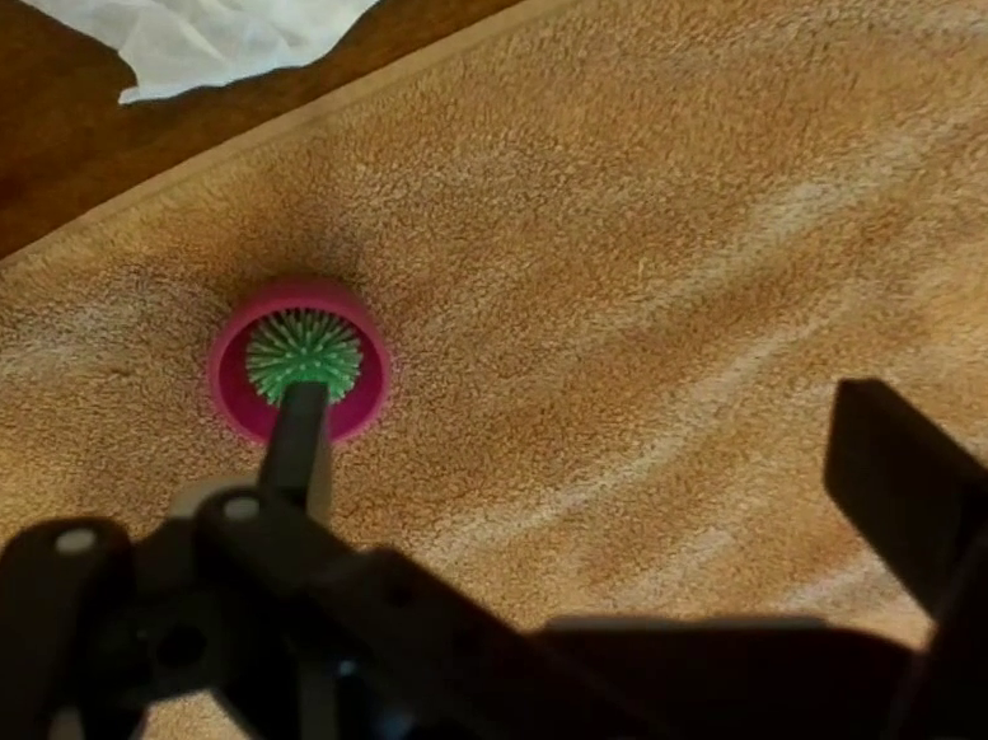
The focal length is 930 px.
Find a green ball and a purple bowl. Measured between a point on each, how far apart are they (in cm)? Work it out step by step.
Green ball: at (304, 346), depth ~ 30.2 cm
Purple bowl: at (228, 385), depth ~ 30.4 cm
Offset in the image plane ~ 2.8 cm
Depth offset = 30.4 - 30.2 = 0.2 cm
Distance = sqrt(offset in the image plane**2 + depth offset**2) = sqrt(2.8**2 + 0.2**2) = 2.8 cm
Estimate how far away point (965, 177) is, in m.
0.323
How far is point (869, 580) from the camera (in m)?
0.413
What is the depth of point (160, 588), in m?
0.110
